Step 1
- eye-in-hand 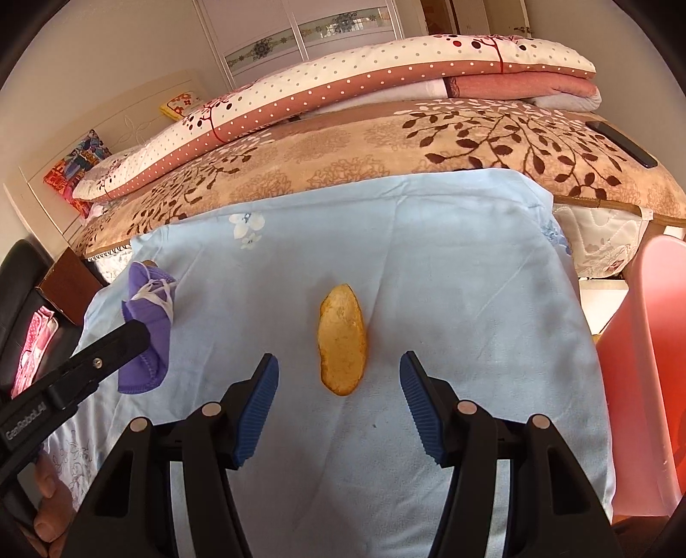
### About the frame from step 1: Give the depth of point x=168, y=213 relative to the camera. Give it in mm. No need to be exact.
It's 388 mm away.

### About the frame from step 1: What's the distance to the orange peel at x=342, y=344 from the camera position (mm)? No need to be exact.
Looks like 135 mm.

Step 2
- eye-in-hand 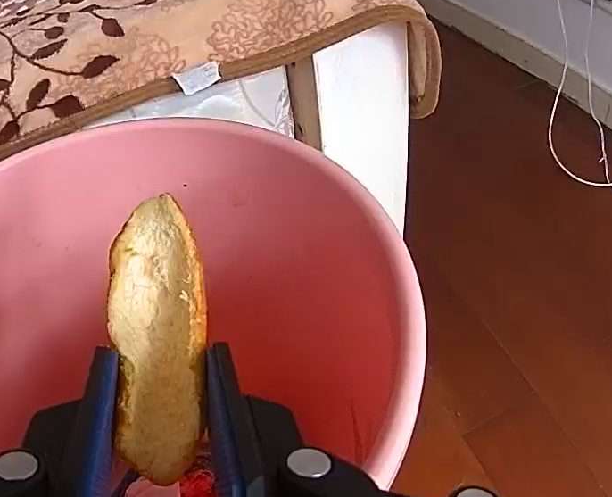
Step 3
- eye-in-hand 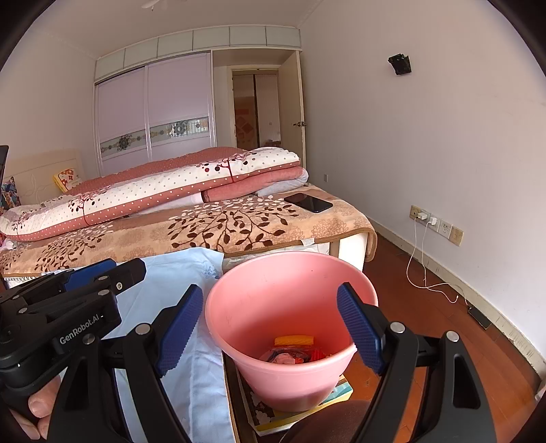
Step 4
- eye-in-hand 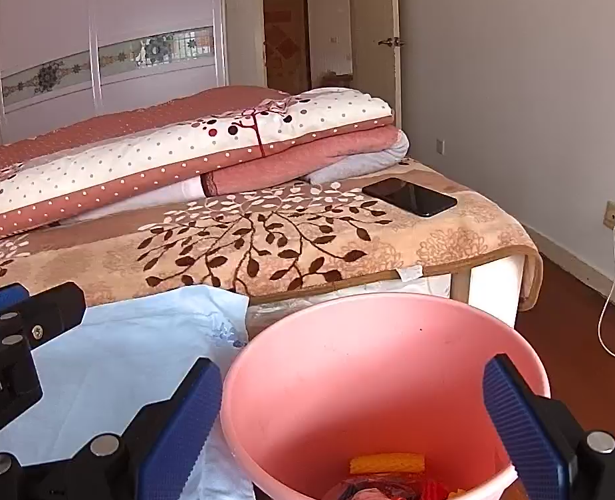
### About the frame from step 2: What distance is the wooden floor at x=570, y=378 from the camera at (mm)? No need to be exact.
About 685 mm from the camera.

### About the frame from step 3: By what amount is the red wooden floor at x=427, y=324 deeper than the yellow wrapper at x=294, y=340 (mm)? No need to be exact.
Estimated 290 mm.

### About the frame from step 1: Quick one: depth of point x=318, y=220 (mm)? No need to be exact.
I'd say 224 mm.

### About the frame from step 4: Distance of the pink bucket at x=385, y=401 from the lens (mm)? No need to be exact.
About 380 mm from the camera.

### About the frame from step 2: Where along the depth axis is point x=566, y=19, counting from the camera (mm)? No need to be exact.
Around 1045 mm.

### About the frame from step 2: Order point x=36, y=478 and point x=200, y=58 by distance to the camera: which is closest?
Point x=36, y=478, by the look of it.

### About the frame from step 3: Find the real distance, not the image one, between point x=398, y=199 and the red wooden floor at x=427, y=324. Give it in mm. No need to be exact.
roughly 879 mm

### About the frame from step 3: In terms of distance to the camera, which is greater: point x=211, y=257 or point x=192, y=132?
That's point x=192, y=132.

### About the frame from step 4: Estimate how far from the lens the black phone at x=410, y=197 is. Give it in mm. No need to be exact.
Close to 610 mm.

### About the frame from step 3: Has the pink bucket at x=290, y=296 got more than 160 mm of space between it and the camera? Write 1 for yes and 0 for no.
1

